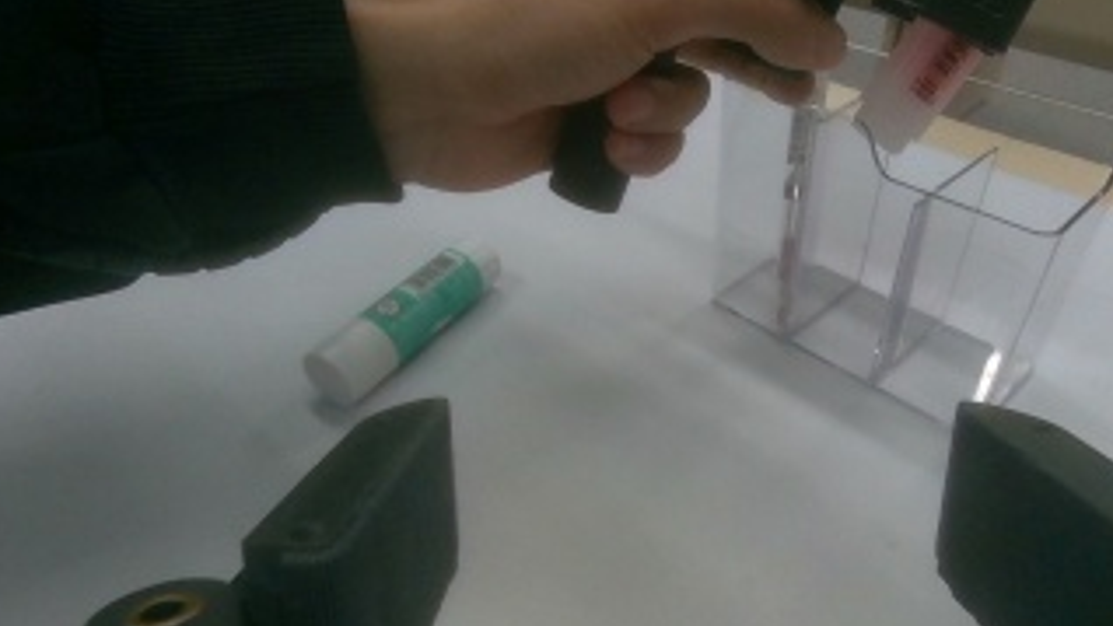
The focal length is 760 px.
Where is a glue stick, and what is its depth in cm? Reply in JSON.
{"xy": [379, 340], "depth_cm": 29.5}
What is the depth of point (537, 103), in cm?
20.6
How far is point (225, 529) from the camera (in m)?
0.255
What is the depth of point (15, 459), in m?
0.280
